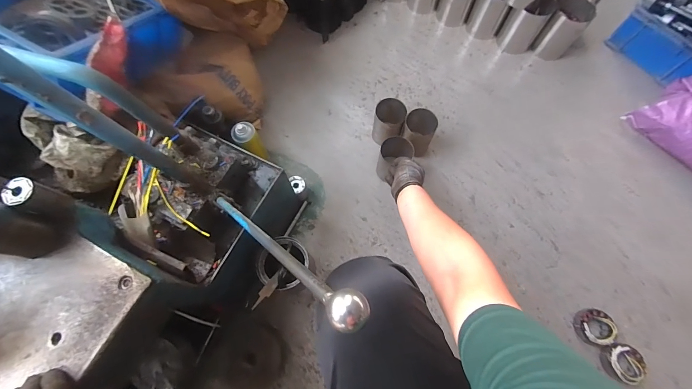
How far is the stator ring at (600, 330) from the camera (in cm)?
79.7
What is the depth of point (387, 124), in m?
0.91
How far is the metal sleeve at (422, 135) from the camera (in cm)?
93.9
